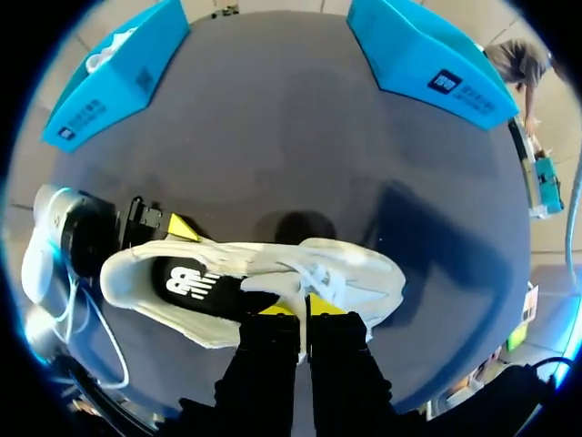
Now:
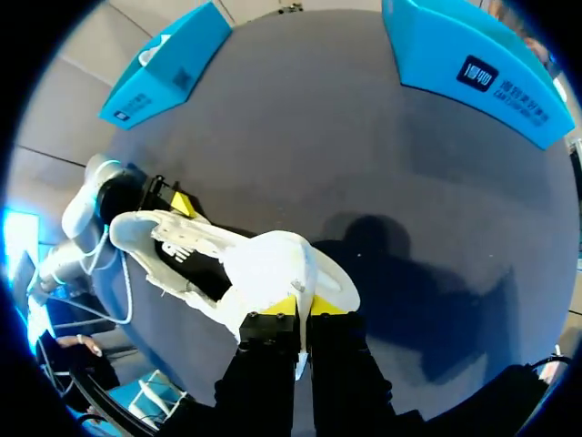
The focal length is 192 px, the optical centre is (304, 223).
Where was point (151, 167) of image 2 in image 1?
[112, 190]
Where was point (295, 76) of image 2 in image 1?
[280, 77]
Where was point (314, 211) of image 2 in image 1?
[333, 210]
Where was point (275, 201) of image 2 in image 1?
[292, 207]
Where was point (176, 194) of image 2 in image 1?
[173, 216]
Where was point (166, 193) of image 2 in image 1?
[155, 218]
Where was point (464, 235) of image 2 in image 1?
[445, 209]
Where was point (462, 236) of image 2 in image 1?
[444, 210]
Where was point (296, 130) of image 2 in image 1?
[298, 133]
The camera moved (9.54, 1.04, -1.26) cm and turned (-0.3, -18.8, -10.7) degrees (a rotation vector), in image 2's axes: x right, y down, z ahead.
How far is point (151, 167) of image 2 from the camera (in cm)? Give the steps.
Same point in image 1: (112, 190)
Lens distortion: too large to triangulate
Estimated depth ≈ 29.4 cm
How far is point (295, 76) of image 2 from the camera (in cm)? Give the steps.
Same point in image 1: (280, 77)
Lens distortion: too large to triangulate
Estimated depth ≈ 23.5 cm
